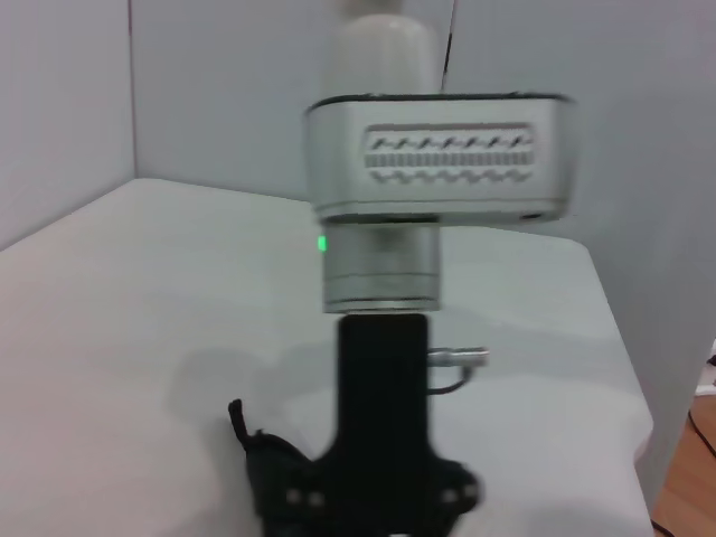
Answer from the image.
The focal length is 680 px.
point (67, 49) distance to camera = 72 cm
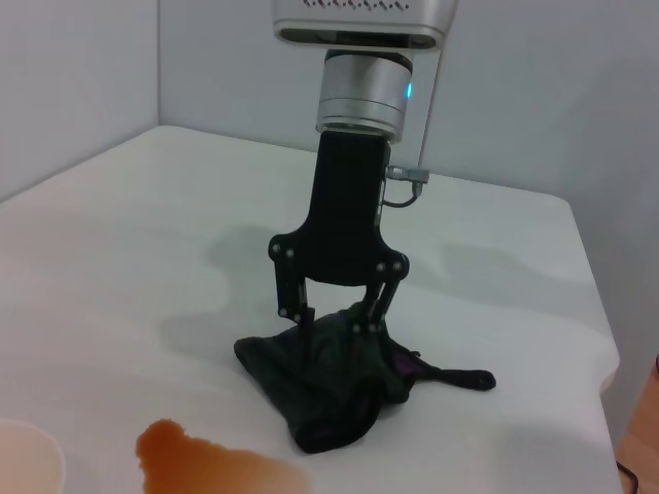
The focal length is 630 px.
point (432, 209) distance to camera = 77 cm
